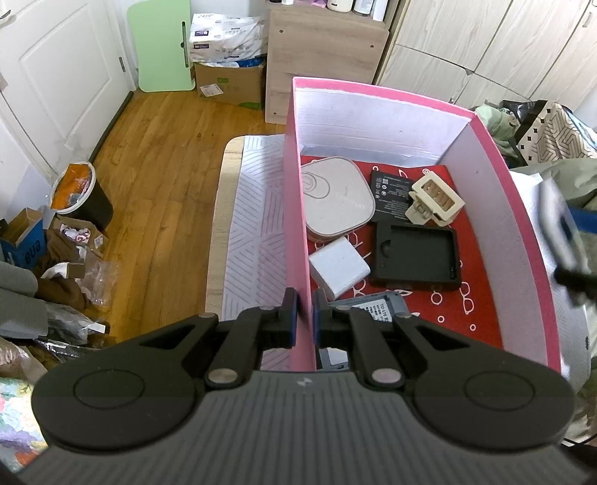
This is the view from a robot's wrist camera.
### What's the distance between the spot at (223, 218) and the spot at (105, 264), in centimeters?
91.4 centimeters

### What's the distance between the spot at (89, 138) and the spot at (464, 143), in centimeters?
144.8 centimeters

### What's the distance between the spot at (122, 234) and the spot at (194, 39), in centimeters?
85.1 centimeters

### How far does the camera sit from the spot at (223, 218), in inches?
10.6 inches

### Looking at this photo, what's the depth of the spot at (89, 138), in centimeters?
98.9 centimeters

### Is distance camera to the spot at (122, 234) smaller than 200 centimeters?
yes

